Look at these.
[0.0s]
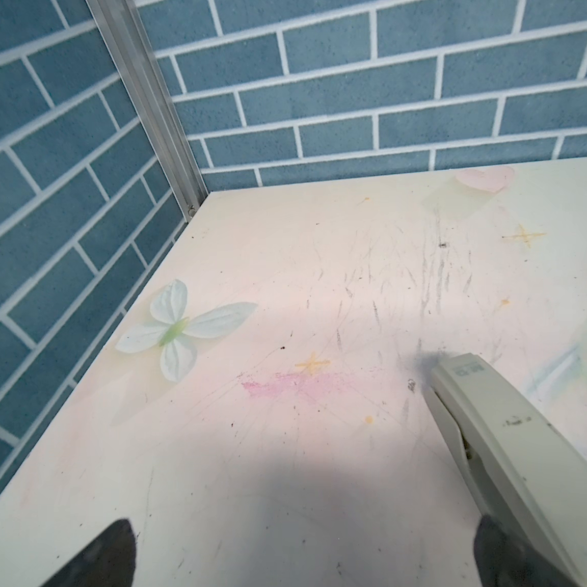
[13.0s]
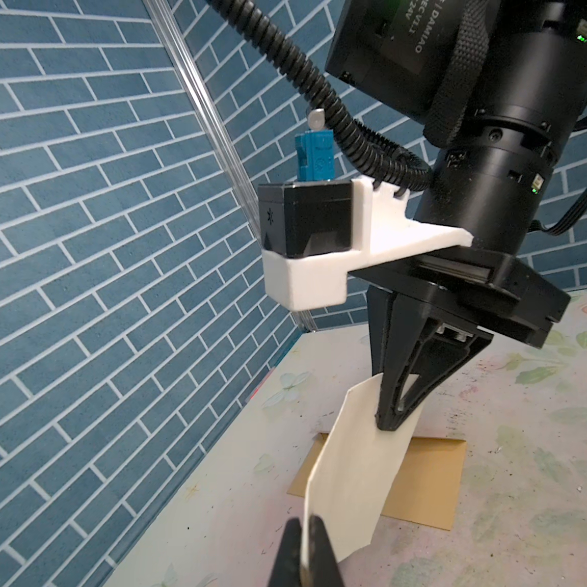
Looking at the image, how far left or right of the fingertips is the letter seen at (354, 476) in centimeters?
3 cm to the right.

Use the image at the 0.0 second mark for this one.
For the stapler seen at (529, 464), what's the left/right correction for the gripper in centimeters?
9 cm to the right.

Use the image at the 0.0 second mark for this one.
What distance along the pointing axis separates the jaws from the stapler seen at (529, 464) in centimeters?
3 cm.

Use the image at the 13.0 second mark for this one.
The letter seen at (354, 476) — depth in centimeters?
19 cm.

